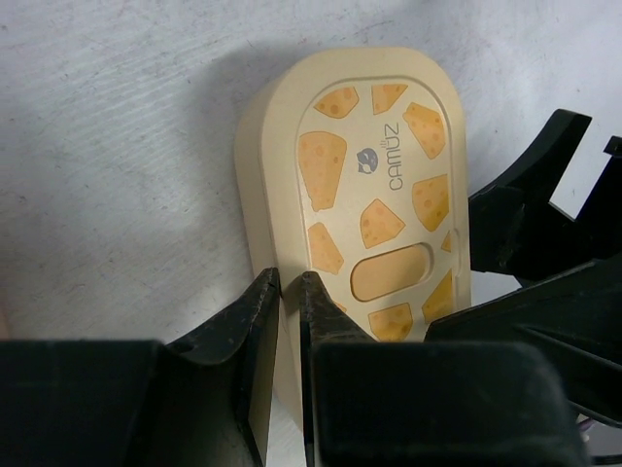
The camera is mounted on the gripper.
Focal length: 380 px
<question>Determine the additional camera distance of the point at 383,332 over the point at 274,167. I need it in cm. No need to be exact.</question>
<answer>~3 cm</answer>
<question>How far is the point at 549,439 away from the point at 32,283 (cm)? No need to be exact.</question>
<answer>~17 cm</answer>
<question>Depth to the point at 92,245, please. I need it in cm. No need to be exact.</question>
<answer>~15 cm</answer>
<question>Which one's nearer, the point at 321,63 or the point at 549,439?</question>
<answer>The point at 549,439</answer>
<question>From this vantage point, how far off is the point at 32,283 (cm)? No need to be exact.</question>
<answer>~14 cm</answer>
